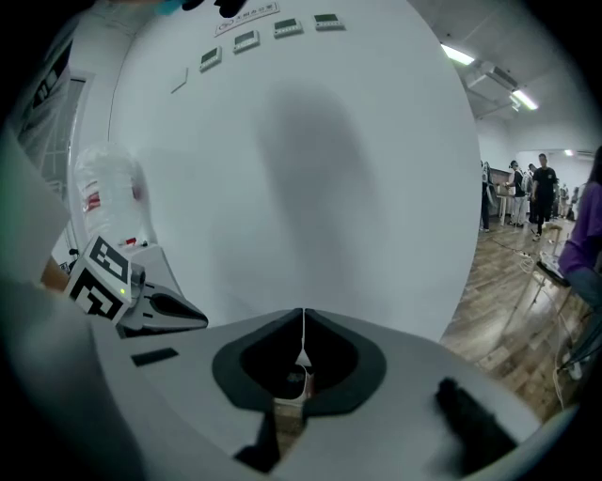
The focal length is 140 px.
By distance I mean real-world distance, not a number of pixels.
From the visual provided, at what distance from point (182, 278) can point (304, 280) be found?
565 mm

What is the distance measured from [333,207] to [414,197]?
217mm

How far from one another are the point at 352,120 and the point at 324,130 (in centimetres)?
7.3

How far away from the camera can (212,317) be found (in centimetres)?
57.8

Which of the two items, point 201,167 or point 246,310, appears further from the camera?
point 246,310

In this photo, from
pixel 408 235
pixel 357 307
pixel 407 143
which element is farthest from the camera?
pixel 357 307

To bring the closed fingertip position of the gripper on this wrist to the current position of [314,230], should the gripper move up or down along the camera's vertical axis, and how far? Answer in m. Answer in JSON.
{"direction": "up", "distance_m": 0.079}

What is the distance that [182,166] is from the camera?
1.160 feet

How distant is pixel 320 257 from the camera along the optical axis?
391mm

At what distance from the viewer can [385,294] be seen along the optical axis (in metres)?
0.408

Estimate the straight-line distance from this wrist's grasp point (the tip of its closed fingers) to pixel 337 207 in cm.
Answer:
28.6

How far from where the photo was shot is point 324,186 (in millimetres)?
328

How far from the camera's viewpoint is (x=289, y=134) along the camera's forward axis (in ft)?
0.977

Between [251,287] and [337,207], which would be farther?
[251,287]

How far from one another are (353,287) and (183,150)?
70.1cm

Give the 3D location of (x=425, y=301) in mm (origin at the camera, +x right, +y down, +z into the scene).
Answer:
(450, 223, 401)

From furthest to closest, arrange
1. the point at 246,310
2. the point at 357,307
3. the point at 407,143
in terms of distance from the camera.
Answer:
1. the point at 246,310
2. the point at 357,307
3. the point at 407,143

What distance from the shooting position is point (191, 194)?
1.248 ft

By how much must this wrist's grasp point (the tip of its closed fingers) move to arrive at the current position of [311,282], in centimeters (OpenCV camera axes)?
(3.5, 7.5, 31.5)

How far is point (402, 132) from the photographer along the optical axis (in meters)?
0.257

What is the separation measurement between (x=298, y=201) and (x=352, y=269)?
0.785ft

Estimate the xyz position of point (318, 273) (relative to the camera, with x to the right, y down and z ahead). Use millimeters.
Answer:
(46, 98, 408)

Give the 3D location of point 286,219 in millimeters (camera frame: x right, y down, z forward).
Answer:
(-43, -55, 367)

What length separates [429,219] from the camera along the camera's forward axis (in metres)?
0.314

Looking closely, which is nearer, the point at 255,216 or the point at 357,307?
the point at 255,216

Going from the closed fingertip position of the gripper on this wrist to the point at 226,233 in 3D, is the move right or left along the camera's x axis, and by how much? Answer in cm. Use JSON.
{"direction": "left", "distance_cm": 22.8}

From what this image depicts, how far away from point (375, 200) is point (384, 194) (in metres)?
0.026
